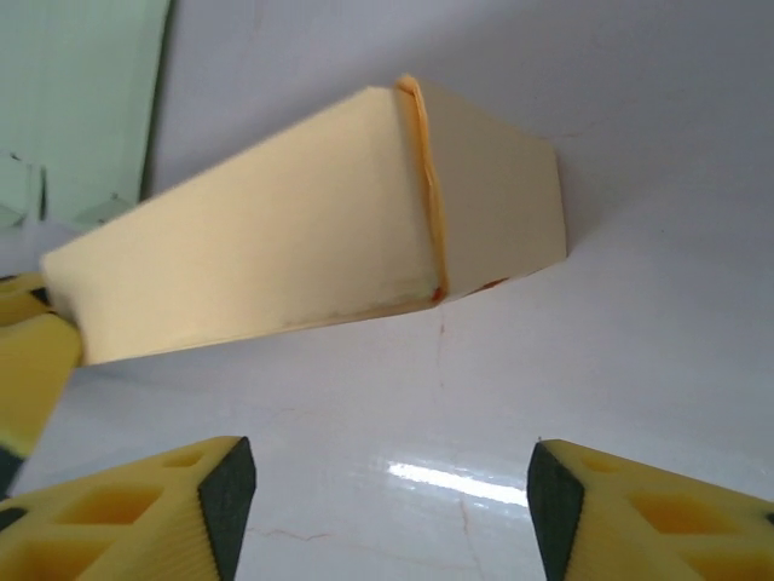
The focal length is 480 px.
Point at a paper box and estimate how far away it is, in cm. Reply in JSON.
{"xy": [402, 200], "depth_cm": 8.5}
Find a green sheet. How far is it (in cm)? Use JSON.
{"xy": [79, 59], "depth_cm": 35.1}
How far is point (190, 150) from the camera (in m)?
0.284
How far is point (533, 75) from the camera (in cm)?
17.3
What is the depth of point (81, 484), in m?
0.070
